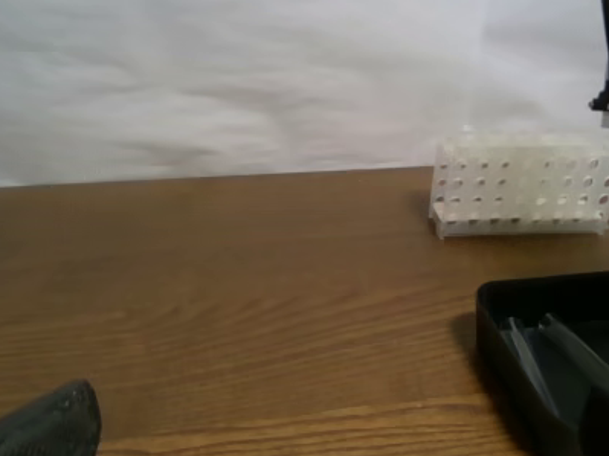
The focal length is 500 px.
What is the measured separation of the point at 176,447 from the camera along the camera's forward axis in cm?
29.1

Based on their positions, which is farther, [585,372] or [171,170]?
[171,170]

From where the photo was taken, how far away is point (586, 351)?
1.108 ft

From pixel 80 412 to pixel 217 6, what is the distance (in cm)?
52.4

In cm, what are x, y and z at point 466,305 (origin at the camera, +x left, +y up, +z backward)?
(-13.3, -6.4, -39.7)

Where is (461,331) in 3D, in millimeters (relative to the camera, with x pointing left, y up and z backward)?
(-121, -80, -370)

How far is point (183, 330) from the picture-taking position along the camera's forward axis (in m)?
0.381

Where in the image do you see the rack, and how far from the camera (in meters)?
(530, 185), 0.469 meters

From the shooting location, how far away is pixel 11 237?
51.4 centimetres

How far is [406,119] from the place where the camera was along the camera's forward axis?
2.044ft

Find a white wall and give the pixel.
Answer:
[165,60]

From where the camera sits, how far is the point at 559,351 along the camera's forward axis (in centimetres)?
34.5

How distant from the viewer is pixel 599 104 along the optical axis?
33.0 cm

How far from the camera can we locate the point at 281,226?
521mm

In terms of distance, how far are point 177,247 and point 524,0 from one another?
0.481 m

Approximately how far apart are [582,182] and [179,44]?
0.449 m

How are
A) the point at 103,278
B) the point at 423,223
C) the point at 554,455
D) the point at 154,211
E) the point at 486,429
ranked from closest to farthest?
the point at 554,455
the point at 486,429
the point at 103,278
the point at 423,223
the point at 154,211

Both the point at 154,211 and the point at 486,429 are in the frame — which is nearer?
the point at 486,429

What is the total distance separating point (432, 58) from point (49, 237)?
0.468 metres

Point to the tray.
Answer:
(530, 401)
